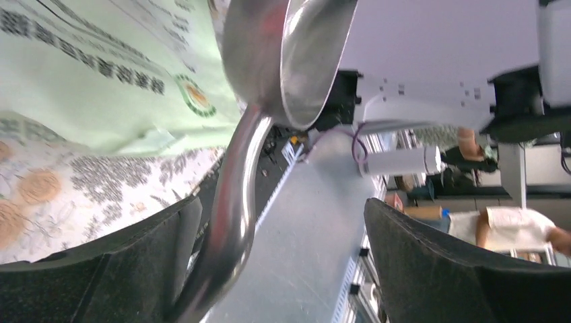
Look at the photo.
What's the camera depth reading for pixel x=66, y=209 (inches)? Answer in JSON.
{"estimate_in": 10.2}
pixel x=349, y=89 further from lens than pixel x=102, y=270
Answer in JSON.
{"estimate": true}
Determine the additional camera distance of pixel x=308, y=259 over pixel x=548, y=96. Use inches. Answer in JSON.
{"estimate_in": 8.7}
If I'm looking through this camera, how far away is pixel x=421, y=275 (inches)? Answer in JSON.
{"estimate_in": 3.4}
Checking: how far is pixel x=102, y=270 from pixel x=308, y=259 (inches)? Answer in JSON.
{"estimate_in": 21.3}
How long would a straight line from pixel x=548, y=96 to pixel x=326, y=192 be (inches)? Answer in JSON.
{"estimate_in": 16.4}
What is the distance between pixel x=421, y=275 and pixel x=349, y=89, measured point to point (inches)? Answer in JSON.
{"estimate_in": 15.3}
What's the distance from my viewpoint to pixel x=326, y=192 (inches)? Answer in JSON.
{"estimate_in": 26.2}
